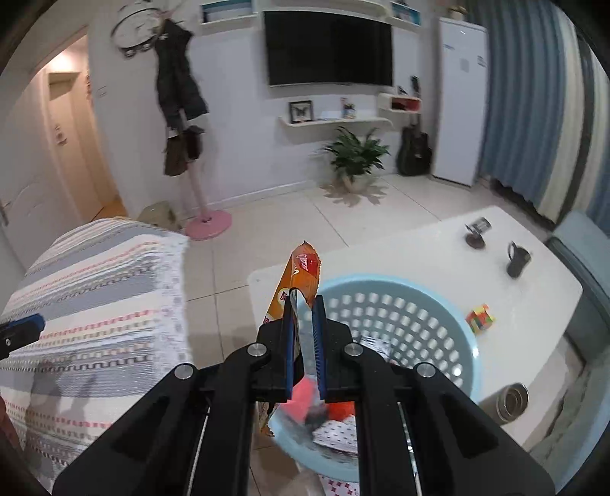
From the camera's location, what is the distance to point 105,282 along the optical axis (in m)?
0.23

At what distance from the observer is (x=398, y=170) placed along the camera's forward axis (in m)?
2.21

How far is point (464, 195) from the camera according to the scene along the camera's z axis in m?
1.85

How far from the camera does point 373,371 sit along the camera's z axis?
2.76 inches

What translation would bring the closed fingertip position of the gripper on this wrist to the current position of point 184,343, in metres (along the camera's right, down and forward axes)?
(-0.116, 0.054, 0.061)

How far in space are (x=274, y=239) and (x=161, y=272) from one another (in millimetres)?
1264

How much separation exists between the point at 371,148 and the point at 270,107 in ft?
2.70

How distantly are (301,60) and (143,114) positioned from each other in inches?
48.11

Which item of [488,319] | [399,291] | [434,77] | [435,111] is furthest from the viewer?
[435,111]

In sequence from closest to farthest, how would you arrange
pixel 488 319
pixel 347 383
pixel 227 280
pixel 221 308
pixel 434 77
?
pixel 347 383 → pixel 488 319 → pixel 221 308 → pixel 227 280 → pixel 434 77

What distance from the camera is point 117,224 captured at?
0.34m

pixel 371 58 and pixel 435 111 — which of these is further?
pixel 435 111

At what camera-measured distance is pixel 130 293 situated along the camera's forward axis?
8.75 inches

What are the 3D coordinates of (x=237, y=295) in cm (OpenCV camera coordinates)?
(-35.0, 24.1, 117.3)

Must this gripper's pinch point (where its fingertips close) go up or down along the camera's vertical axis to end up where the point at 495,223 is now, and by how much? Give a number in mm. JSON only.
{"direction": "up", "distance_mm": 157}

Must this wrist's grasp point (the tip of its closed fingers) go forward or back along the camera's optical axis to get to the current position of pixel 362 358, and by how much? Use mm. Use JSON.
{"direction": "back", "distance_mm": 52}

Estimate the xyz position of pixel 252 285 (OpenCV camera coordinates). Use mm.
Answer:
(-151, 109, 670)

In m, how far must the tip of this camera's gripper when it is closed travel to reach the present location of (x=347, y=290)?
0.21

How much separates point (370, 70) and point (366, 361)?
213.2 cm

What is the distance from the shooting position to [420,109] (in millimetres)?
1703

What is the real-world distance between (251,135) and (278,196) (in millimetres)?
572

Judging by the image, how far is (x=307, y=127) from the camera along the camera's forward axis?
67.57 inches

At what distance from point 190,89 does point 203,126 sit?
0.50 meters

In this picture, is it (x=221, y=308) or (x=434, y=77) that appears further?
(x=434, y=77)

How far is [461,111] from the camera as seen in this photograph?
155.3 centimetres

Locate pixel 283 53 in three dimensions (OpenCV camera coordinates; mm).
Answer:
(-153, -1386, 1238)

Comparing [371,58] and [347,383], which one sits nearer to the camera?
[347,383]
